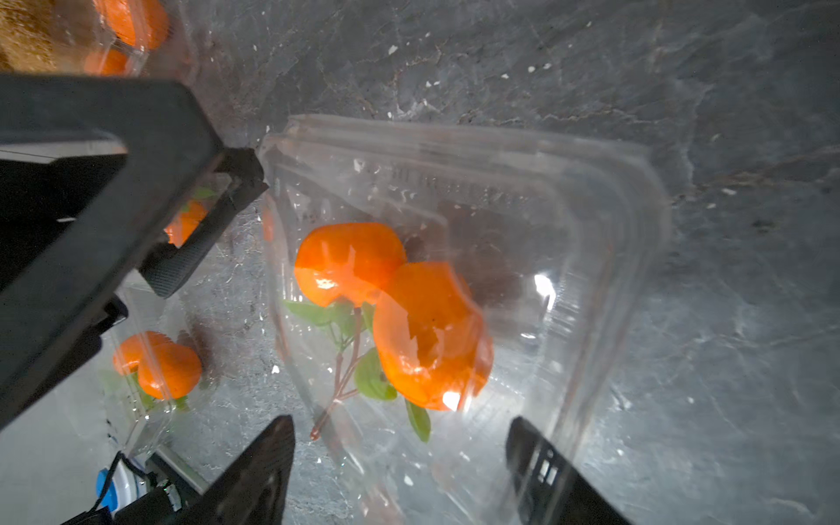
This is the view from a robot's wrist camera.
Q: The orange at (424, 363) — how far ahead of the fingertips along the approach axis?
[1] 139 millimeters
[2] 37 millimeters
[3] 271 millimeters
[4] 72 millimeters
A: [2] 37 millimeters
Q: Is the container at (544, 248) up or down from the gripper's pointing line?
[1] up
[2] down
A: [1] up
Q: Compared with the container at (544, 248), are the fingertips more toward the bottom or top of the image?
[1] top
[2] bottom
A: [2] bottom
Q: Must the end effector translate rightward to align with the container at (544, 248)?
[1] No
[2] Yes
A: [2] Yes
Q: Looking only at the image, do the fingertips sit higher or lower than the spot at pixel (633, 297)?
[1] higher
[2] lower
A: [2] lower
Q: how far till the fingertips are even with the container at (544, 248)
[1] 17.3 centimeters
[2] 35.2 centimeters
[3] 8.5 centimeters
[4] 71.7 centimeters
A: [3] 8.5 centimeters
